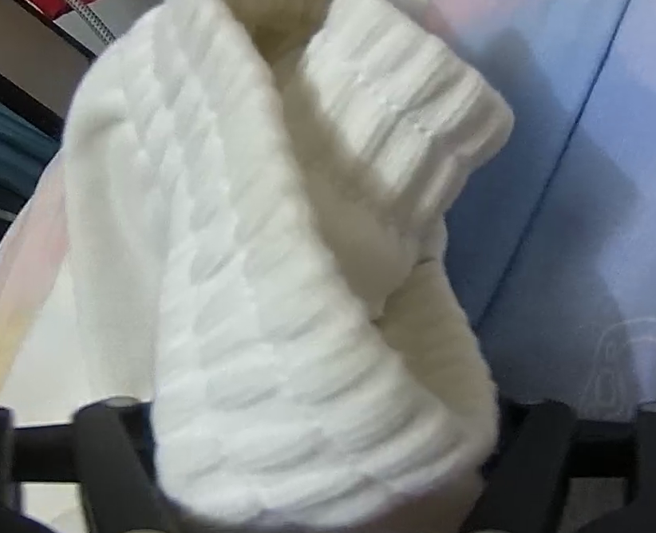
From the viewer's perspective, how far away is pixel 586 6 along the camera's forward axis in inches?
7.82

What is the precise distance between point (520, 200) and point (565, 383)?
6.6 centimetres

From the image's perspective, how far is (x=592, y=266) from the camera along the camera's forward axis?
0.554ft

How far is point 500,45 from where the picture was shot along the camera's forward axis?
8.96 inches

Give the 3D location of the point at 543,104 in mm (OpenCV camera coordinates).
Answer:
(79, -59, 202)

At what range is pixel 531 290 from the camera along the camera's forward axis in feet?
0.600

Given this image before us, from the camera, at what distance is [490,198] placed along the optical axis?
8.14 inches

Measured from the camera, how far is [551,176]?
19.1cm

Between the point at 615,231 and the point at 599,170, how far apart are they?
0.023 meters

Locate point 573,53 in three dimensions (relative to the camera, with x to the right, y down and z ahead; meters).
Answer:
(0.091, -0.078, 0.198)

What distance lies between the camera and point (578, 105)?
0.622ft

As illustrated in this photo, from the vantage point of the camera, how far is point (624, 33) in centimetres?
18.3

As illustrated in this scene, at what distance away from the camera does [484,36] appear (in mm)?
236

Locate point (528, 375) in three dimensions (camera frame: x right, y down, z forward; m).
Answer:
(0.061, 0.033, 0.173)
